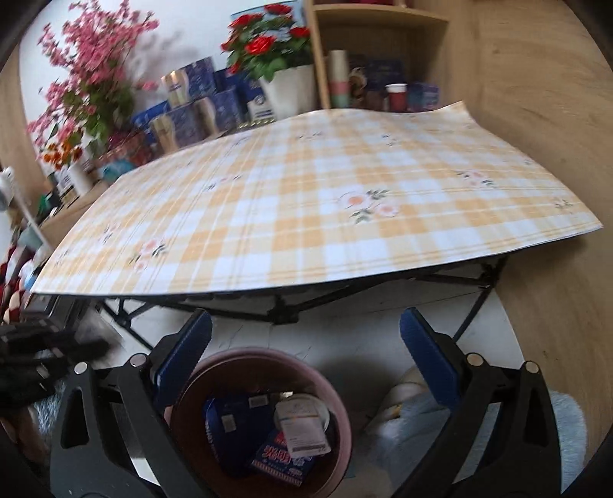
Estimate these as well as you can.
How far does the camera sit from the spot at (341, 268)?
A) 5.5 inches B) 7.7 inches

B

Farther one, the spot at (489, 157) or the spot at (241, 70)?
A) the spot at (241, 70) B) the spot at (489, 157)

A

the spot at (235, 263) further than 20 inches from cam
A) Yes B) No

B

